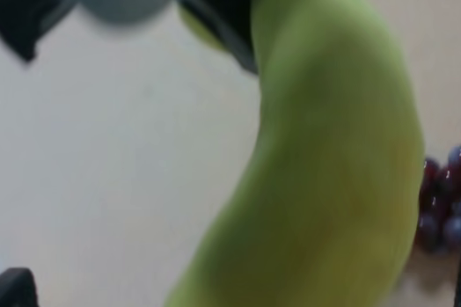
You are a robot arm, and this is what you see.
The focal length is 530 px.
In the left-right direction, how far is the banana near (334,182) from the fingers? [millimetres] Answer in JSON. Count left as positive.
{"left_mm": -28}

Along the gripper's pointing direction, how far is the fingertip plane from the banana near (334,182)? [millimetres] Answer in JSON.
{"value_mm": 25}

